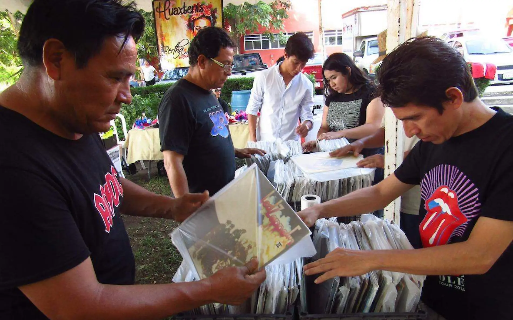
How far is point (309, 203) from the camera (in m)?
1.580
